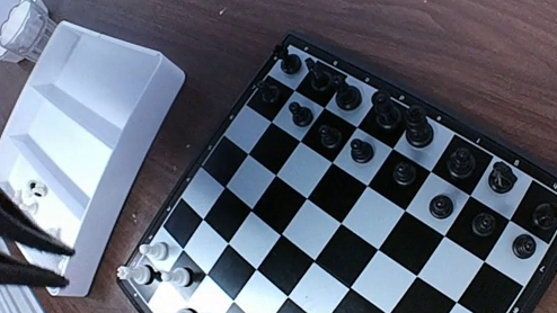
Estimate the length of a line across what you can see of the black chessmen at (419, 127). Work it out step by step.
Actual size ≈ 2.9 cm
Endpoints: (417, 105), (421, 148)
Apparent size = √((421 − 417)² + (148 − 105)²) = 43 px
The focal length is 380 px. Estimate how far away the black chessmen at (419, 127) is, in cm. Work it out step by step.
Depth = focal length × actual size / apparent size = 380 × 2.9 / 43 = 25.6 cm
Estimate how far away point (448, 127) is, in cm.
26.0
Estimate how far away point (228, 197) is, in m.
0.290
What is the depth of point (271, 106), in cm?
30.8
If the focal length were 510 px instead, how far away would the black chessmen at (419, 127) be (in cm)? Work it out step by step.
Depth = focal length × actual size / apparent size = 510 × 2.9 / 43 = 34.4 cm
